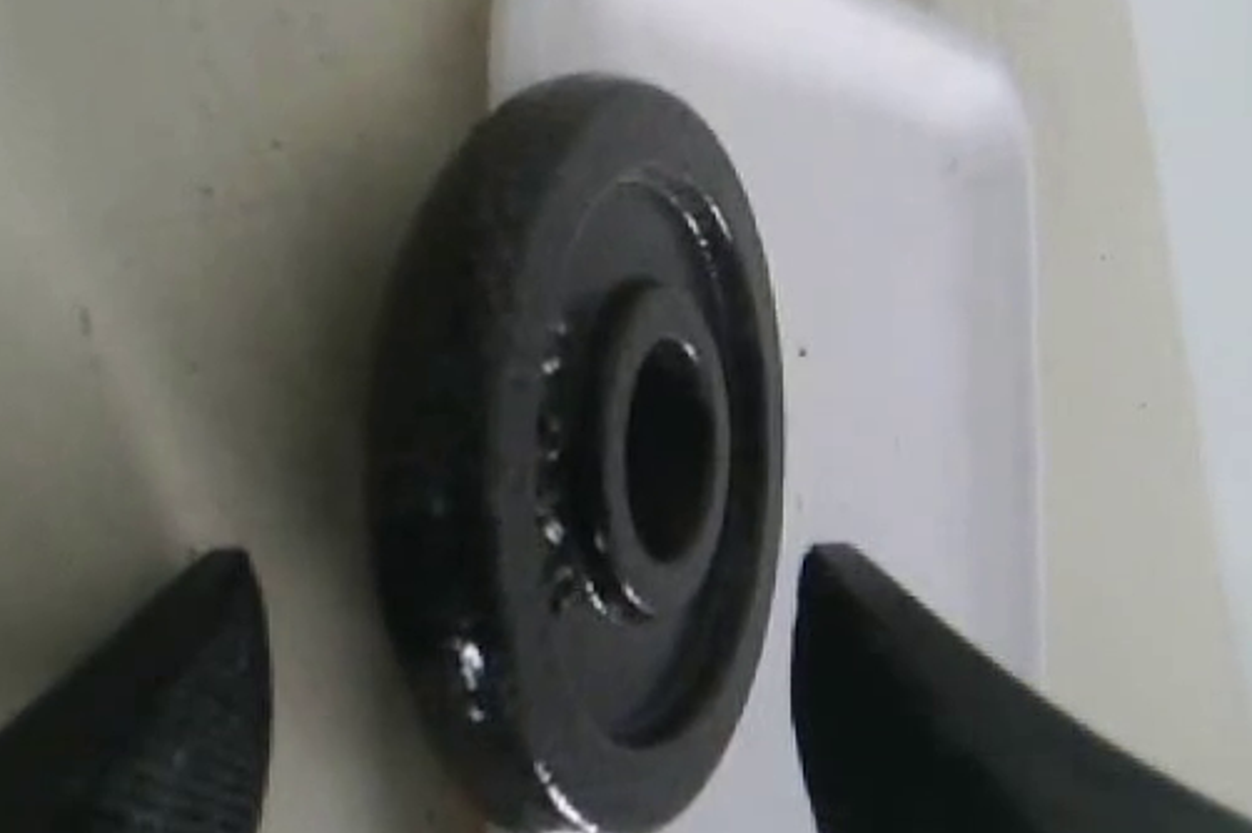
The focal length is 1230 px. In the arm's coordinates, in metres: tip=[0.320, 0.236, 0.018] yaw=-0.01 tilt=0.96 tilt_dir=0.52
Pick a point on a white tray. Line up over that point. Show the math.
White tray: pixel (874, 133)
Spot straight below the gripper: (517, 630)
Error right in the image ≈ 0.148 m
Error up in the image ≈ 0.078 m
Image right, in the arm's axes = (cos(yaw), sin(yaw)) = (cos(-0.01), sin(-0.01)) = (1.000, -0.010)
Image up, in the arm's axes = (-sin(yaw), cos(yaw)) = (0.010, 1.000)
Move = error right · image right + error up · image up = 0.148 · (1.000, -0.010) + 0.078 · (0.010, 1.000) = (0.149, 0.077) m
Target = tip + move = (0.320, 0.236) + (0.149, 0.077) = (0.469, 0.313) m
Length of the move = √(0.149² + 0.077²) = 0.168 m
Already lined up (within 0.02 m)? 0.168 ≥ 0.02, so no
